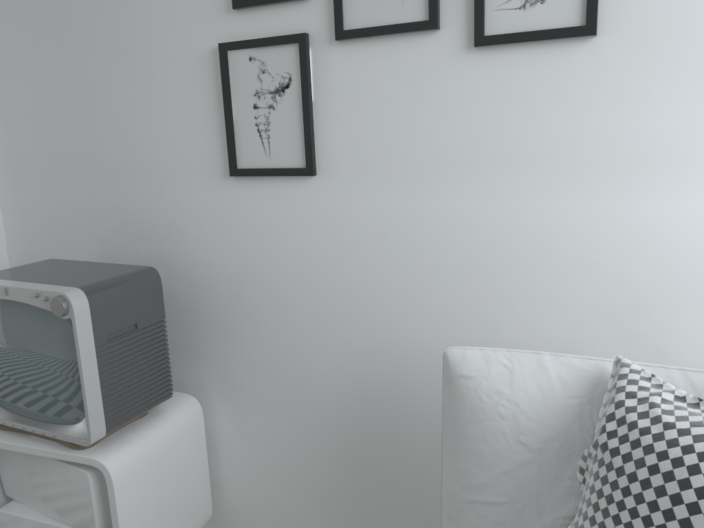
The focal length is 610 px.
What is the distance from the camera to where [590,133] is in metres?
1.12

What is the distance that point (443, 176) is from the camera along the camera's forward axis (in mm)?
1260

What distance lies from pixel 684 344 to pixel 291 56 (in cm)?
99

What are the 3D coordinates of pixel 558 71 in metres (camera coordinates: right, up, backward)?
(0.38, 0.35, -1.12)

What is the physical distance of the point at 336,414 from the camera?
1504 mm

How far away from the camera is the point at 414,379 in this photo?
139 cm

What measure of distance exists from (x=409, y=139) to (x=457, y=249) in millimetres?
252

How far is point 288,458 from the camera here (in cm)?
160

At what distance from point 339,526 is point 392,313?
2.01 feet

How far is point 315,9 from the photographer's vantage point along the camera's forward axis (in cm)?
131

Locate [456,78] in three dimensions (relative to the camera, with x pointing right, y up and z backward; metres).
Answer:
(0.21, 0.37, -1.21)

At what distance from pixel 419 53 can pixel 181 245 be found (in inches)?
31.1

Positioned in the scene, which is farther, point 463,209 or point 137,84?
point 137,84

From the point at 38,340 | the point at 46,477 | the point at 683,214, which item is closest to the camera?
the point at 683,214

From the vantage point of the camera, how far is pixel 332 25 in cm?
130

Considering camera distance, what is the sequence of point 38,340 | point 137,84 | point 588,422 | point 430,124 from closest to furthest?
1. point 588,422
2. point 430,124
3. point 38,340
4. point 137,84

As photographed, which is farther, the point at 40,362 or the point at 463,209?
the point at 40,362

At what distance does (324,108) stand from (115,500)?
0.98 meters

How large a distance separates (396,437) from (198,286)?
0.64 meters

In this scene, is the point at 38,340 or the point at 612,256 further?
the point at 38,340

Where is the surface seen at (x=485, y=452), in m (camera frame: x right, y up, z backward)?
(0.22, -0.31, -1.02)

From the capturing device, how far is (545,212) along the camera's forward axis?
3.89 ft

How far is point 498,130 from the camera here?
47.0 inches
